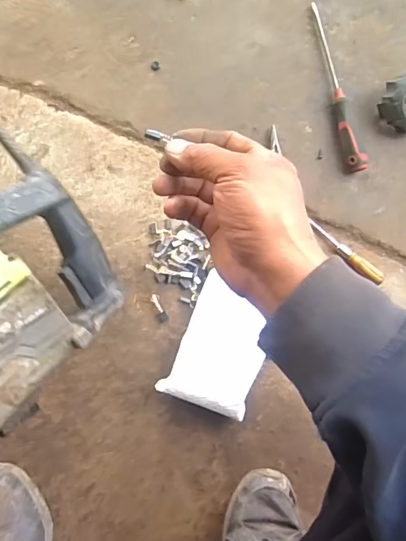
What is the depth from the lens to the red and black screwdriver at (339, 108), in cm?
68.3
